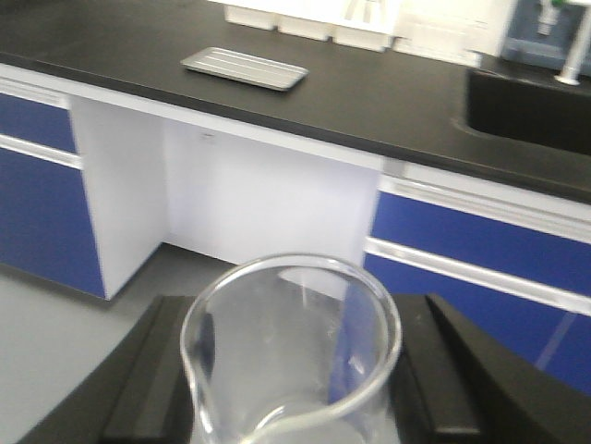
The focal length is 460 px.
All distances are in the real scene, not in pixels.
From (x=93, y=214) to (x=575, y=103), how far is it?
121.0cm

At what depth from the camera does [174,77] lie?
3.037 ft

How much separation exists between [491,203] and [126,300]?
1105 millimetres

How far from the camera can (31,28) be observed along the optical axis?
3.686 ft

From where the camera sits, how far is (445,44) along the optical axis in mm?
1221

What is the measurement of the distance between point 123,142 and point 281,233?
0.524 meters

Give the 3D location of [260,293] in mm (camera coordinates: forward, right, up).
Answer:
(123, -9, -23)

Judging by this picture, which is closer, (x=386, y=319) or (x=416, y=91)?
(x=386, y=319)

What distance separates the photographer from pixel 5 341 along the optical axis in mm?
1276

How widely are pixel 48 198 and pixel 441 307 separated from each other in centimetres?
124.7

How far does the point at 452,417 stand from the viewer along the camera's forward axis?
79 mm

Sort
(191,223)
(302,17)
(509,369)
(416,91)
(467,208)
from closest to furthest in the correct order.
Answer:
(509,369) < (467,208) < (416,91) < (302,17) < (191,223)

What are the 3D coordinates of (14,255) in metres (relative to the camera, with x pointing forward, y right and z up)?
(1.363, -0.832, -0.144)

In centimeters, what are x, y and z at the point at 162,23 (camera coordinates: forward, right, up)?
(124.9, -36.2, 49.9)

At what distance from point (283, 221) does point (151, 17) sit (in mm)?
691

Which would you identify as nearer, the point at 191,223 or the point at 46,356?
the point at 46,356

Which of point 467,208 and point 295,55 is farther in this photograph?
point 295,55

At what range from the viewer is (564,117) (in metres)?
1.135

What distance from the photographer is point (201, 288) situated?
1.486 meters

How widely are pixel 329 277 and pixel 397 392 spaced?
0.035 metres

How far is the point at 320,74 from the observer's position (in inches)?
40.26

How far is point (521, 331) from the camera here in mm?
859

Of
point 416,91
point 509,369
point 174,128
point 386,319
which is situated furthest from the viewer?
point 174,128
